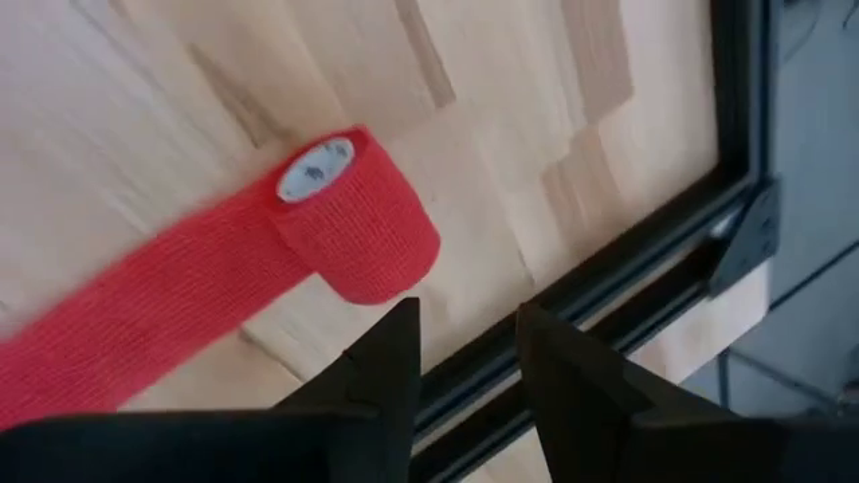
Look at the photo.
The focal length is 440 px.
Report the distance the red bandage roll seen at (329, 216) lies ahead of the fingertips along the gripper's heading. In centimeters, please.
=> 3.5 centimeters
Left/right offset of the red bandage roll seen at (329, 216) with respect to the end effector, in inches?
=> 1.7 inches left
